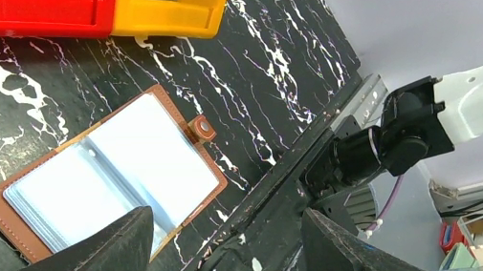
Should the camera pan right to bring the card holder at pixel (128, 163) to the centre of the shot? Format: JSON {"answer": "no"}
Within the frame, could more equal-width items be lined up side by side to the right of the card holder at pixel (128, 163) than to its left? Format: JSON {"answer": "yes"}
